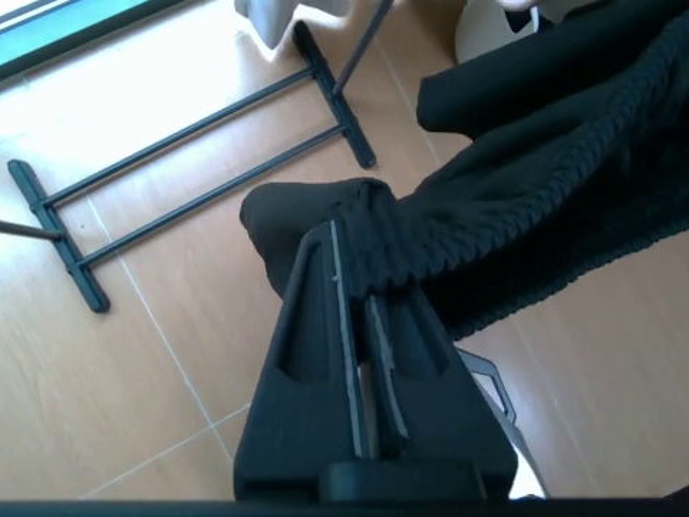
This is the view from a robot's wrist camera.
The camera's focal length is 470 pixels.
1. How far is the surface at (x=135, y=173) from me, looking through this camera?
108.0cm, roughly.
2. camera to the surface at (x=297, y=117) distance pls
Maybe 116.8cm.
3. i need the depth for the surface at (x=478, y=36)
Estimated at 111.5cm.
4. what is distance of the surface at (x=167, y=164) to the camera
Looks like 109.7cm.
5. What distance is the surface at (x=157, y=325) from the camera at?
Roughly 107.5cm.
